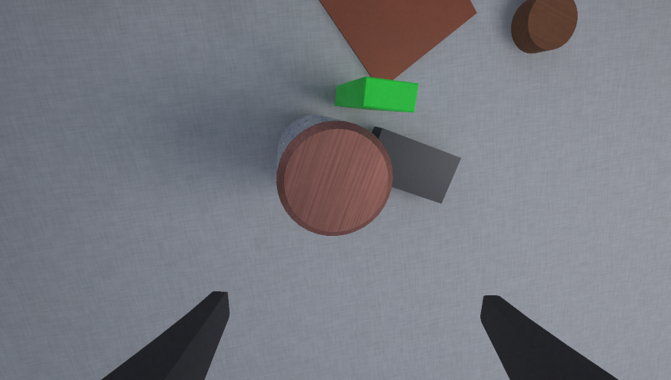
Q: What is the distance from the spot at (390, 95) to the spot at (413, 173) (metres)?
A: 0.110
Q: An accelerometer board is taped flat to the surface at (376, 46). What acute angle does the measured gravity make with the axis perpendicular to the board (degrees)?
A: 0
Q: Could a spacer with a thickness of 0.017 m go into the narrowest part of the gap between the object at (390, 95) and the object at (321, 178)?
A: no
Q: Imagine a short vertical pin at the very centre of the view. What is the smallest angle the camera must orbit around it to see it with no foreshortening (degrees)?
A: 73
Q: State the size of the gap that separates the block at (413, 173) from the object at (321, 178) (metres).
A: 0.010
